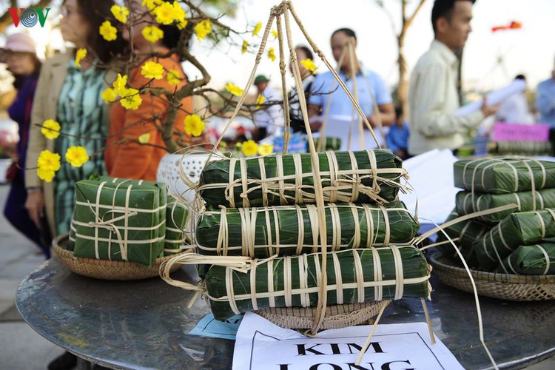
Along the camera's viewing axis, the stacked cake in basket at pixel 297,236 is 96.8cm out.
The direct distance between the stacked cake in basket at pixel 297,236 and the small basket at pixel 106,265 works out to 38.9cm.
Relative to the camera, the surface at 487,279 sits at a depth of 109.5cm.
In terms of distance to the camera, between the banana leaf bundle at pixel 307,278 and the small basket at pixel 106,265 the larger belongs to the small basket.
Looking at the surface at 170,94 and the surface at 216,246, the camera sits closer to the surface at 216,246.
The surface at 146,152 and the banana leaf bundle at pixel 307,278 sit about 65.8cm from each other.
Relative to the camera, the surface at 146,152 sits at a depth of 148.5cm.
